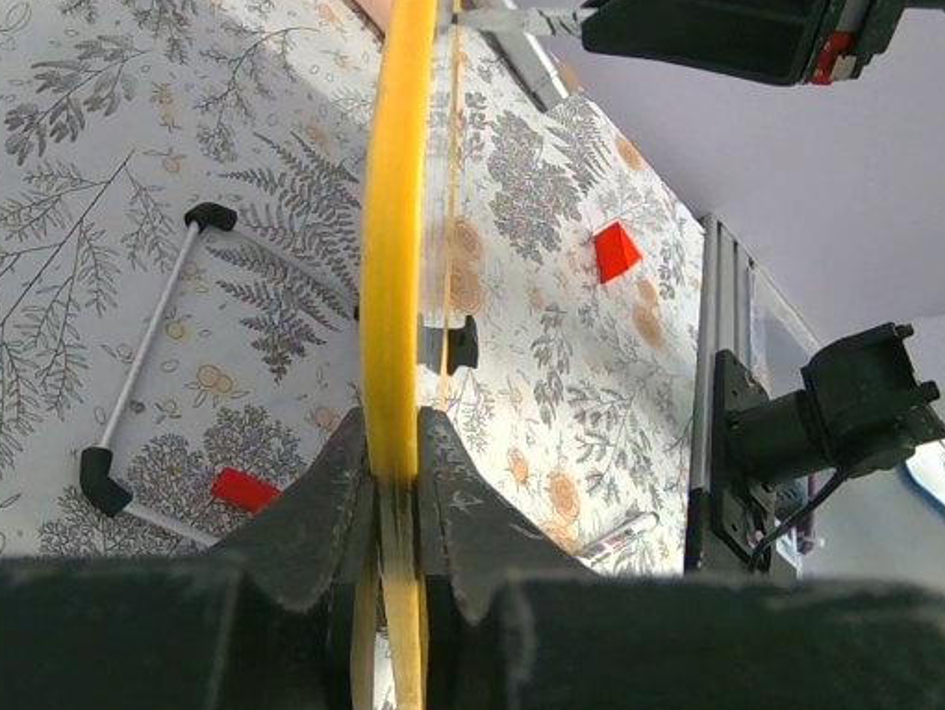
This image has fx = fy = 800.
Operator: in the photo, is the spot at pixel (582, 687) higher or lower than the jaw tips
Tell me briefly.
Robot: The spot at pixel (582, 687) is lower in the photo.
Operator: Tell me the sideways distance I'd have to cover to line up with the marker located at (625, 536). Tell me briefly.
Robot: Roughly 5.3 in to the right for the marker located at (625, 536).
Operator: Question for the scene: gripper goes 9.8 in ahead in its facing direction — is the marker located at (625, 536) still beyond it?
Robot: No.
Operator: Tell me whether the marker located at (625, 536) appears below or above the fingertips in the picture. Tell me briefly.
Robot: The marker located at (625, 536) appears below the fingertips in the picture.
